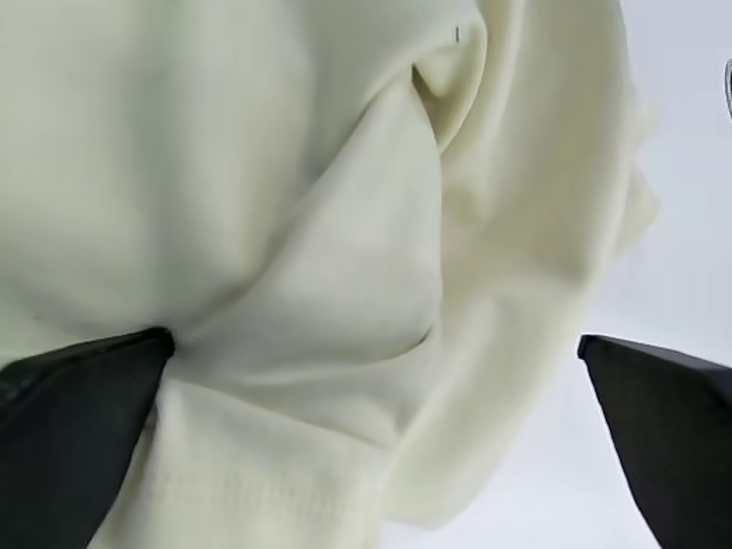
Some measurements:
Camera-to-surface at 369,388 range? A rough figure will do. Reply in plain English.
Around 9 centimeters.

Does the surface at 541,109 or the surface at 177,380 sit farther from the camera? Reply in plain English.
Probably the surface at 541,109.

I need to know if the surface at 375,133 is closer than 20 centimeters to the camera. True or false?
True

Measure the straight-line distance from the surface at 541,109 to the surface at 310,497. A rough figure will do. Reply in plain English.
Around 12 centimeters, point to point.

